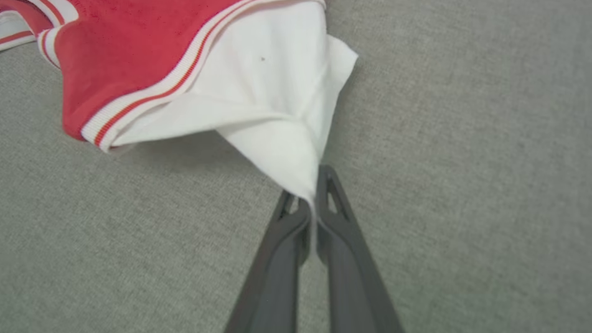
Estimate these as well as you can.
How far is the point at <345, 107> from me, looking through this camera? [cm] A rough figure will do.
17 centimeters
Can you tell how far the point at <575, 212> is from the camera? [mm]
138 millimeters
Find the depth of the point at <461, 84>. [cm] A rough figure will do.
17 centimeters
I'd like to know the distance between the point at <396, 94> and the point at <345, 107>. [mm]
30 millimeters
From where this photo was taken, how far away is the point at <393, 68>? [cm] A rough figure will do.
18 centimeters
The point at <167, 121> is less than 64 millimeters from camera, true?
no
